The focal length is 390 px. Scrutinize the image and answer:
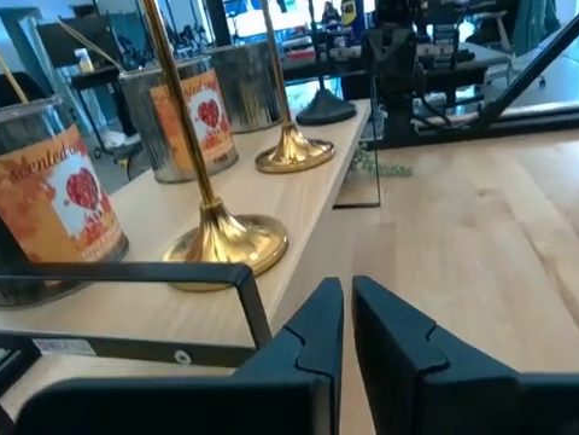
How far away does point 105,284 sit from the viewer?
0.205m

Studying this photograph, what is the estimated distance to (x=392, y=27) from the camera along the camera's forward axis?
0.523 metres

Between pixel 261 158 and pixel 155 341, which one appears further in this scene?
pixel 261 158

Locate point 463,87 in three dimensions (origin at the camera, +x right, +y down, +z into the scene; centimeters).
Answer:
(48.0, -35.7, 105.3)

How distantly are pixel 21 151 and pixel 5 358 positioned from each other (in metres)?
0.293

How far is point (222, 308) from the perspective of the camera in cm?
16.9

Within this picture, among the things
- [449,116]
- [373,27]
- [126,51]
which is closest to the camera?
[373,27]

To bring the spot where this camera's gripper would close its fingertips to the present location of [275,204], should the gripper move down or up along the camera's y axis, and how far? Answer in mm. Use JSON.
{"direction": "up", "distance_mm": 28}

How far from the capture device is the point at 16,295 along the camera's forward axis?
0.196 m

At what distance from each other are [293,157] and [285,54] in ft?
3.060

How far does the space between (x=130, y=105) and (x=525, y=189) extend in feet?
1.587

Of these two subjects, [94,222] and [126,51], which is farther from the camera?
[126,51]

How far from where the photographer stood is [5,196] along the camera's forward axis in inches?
6.90

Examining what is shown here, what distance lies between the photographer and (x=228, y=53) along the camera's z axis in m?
0.402

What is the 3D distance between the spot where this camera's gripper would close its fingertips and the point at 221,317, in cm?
7.3

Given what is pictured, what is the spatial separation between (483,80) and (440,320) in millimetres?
924

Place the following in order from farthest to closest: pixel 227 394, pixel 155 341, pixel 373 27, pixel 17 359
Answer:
pixel 373 27, pixel 17 359, pixel 155 341, pixel 227 394

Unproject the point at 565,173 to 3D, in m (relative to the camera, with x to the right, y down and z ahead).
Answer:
(0.382, -0.061, 0.522)

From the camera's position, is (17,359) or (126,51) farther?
(126,51)

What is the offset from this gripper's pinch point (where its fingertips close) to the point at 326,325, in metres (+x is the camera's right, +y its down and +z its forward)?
(-0.008, 0.000, -0.035)

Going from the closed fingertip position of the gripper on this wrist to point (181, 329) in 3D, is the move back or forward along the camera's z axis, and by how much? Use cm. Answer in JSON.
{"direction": "forward", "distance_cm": 5.3}

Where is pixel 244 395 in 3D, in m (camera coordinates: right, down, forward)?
(-0.004, 0.016, 0.035)

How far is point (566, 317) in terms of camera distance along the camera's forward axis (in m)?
0.308

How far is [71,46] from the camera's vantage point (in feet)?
14.111

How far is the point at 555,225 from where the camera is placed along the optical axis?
1.382 feet

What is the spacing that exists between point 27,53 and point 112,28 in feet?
3.957

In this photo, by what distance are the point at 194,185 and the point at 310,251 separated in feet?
0.478
